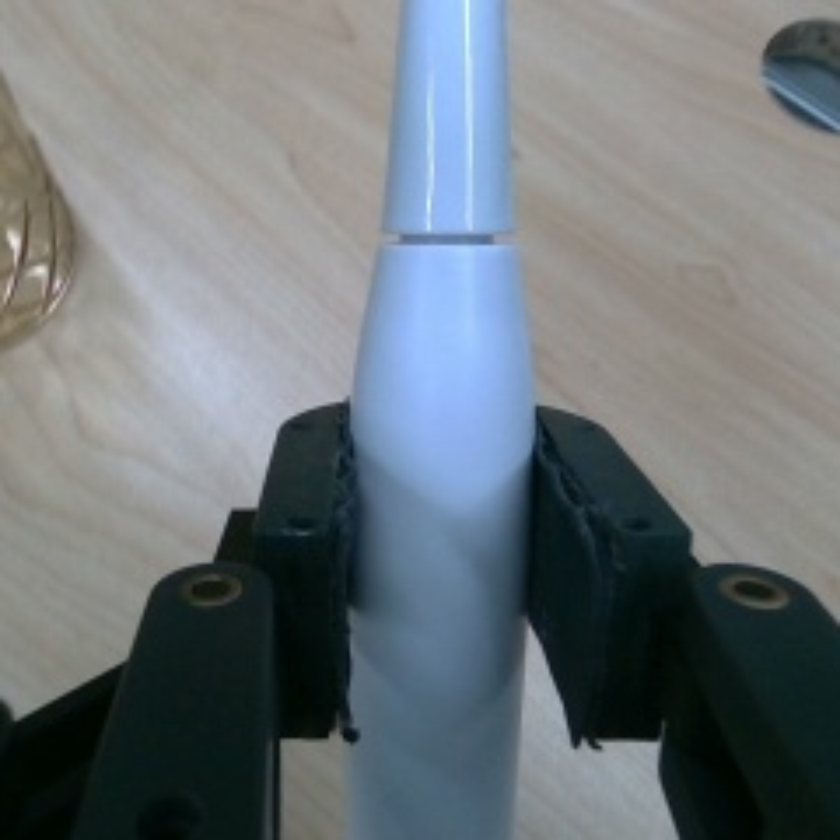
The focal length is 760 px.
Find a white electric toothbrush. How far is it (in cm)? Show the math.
Position in the image: (439, 393)
Edges: (351, 419), (533, 419)
Apparent size = 533 − 351 = 182 px
Actual size ≈ 2.2 cm
Depth = focal length × actual size / apparent size = 760 × 2.2 / 182 = 9.2 cm
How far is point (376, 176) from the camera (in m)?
0.248
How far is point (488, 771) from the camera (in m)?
0.099
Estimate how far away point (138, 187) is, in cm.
24.3
